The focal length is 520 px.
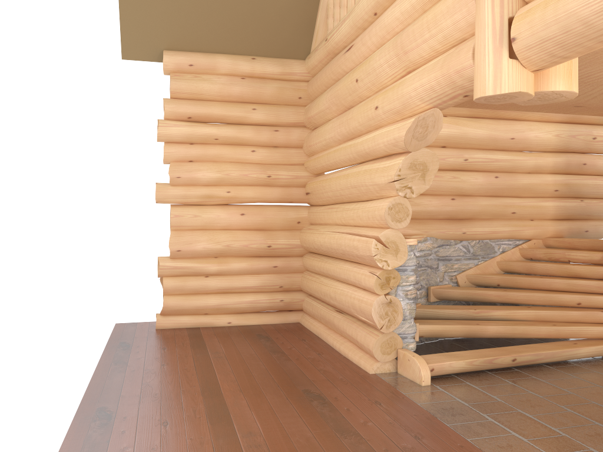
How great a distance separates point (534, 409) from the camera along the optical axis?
186 inches

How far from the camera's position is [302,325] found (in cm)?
854

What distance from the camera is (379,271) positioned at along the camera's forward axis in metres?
5.89

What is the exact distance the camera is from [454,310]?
673 centimetres

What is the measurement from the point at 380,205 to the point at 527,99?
92.7 inches

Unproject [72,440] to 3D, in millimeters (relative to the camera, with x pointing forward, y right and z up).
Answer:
(4079, -1787, -1676)

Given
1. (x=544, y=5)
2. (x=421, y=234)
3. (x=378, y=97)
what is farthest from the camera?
(x=421, y=234)

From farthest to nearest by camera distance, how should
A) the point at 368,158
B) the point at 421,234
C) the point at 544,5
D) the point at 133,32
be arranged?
the point at 133,32
the point at 421,234
the point at 368,158
the point at 544,5

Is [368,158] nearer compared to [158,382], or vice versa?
[158,382]

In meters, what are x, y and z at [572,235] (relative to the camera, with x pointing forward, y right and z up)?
(7.92, 4.10, -0.14)

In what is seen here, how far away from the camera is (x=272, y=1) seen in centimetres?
802

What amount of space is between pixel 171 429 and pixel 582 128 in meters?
7.13

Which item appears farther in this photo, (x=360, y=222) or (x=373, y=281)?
(x=360, y=222)

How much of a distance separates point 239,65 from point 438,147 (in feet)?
11.2

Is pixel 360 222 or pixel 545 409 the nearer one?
pixel 545 409

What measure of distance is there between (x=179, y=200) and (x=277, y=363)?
3.32 meters

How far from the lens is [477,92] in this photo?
3734 millimetres

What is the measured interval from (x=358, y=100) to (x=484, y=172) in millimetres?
2335

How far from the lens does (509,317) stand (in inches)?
264

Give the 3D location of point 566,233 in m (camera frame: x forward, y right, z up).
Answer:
(7.87, 4.00, -0.11)

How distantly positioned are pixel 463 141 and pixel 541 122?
1.40m

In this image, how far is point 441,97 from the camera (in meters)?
4.56

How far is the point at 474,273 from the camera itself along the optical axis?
299 inches
